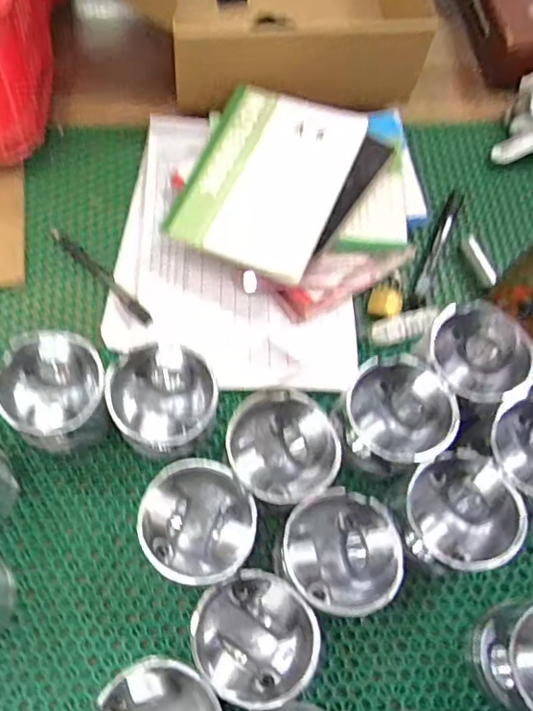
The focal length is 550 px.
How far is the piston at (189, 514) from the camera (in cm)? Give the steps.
Edges: (196, 457), (196, 587)
Actual span ≈ 10.4 cm
Span in the image = 587 − 457 = 130 px
Distance = focal length × actual span / span in the image = 550 × 10.4 / 130 = 44.0 cm
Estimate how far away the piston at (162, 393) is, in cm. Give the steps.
Edges: (162, 341), (162, 460)
Actual span ≈ 10.1 cm
Span in the image = 460 − 341 = 119 px
Distance = focal length × actual span / span in the image = 550 × 10.1 / 119 = 46.7 cm
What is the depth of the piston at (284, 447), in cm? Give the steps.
Edges: (284, 388), (284, 506)
Actual span ≈ 9.8 cm
Span in the image = 506 − 388 = 118 px
Distance = focal length × actual span / span in the image = 550 × 9.8 / 118 = 45.7 cm
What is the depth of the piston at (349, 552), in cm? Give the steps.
Edges: (339, 487), (339, 617)
Actual span ≈ 10.3 cm
Span in the image = 617 − 487 = 130 px
Distance = focal length × actual span / span in the image = 550 × 10.3 / 130 = 43.6 cm
